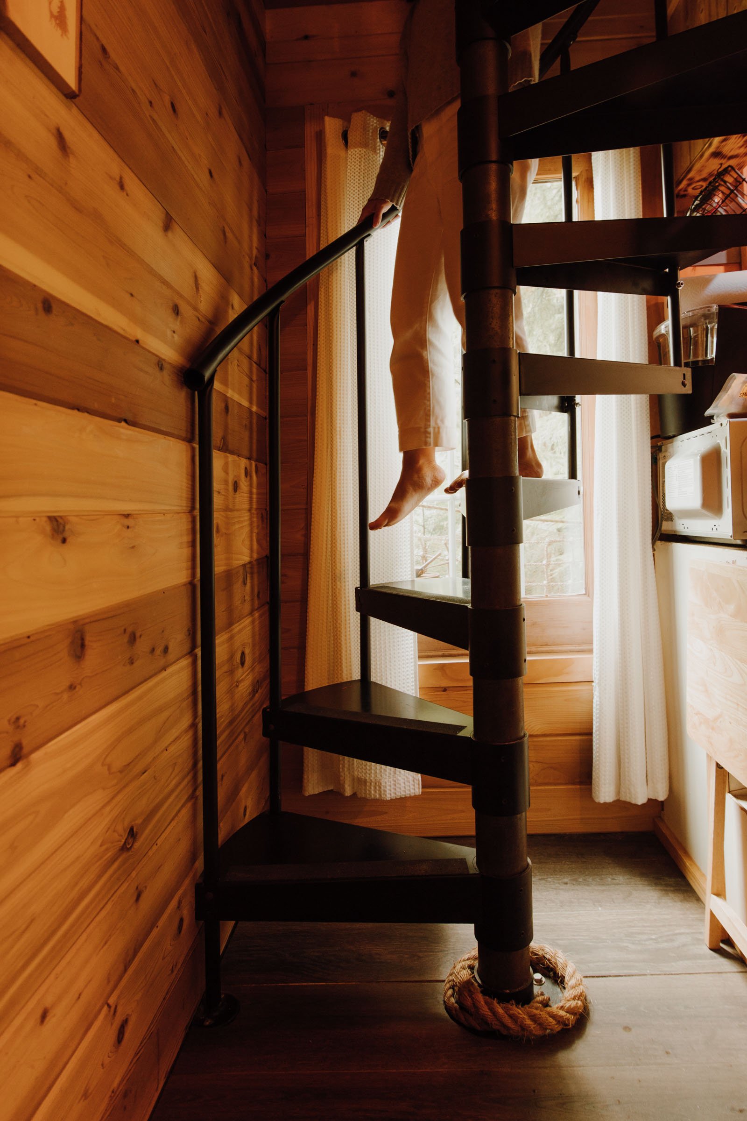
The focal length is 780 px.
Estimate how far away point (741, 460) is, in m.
1.45
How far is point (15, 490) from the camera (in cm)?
90.6
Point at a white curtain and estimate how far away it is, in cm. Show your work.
Location: (343, 465)
Opposite edges: (354, 118), (360, 796)
Size in the image = √((360 − 354)² + (796 − 118)²) = 678 px
True size ≈ 167.2 cm
Distance from the camera = focal length × true size / size in the image = 780 × 167.2 / 678 = 192.4 cm
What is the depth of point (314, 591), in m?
1.93
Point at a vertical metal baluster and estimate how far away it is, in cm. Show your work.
Location: (209, 720)
Opposite edges: (205, 388), (214, 1020)
Size in the image = √((214 − 205)² + (1020 − 388)²) = 632 px
True size ≈ 111.3 cm
Distance from the camera = focal length × true size / size in the image = 780 × 111.3 / 632 = 137.4 cm
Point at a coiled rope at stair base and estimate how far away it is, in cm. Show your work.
Location: (512, 1013)
Opposite edges: (444, 1000), (585, 996)
Size in the image = √((585 − 444)² + (1000 − 996)²) = 141 px
True size ≈ 24.5 cm
Distance from the camera = focal length × true size / size in the image = 780 × 24.5 / 141 = 135.5 cm
